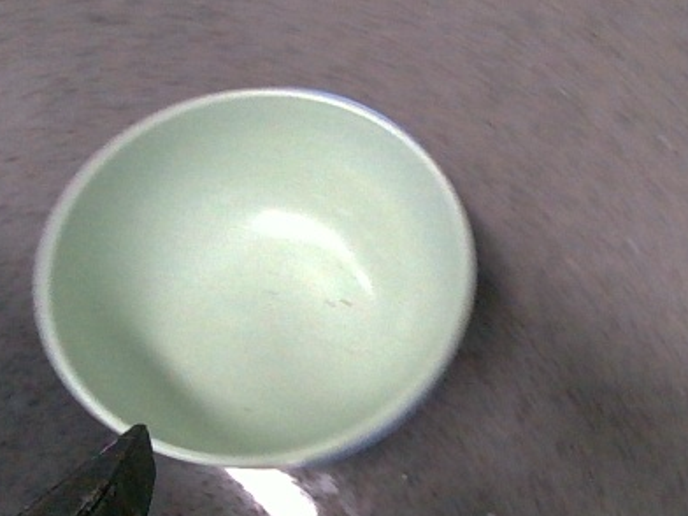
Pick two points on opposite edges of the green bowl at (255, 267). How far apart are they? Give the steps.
Real size ≈ 14.1 cm
Edge pixels: (35, 278), (474, 278)
Apparent size = 474 - 35 = 439 px
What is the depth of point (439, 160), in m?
0.301
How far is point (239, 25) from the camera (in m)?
0.327
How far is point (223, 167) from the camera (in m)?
0.263
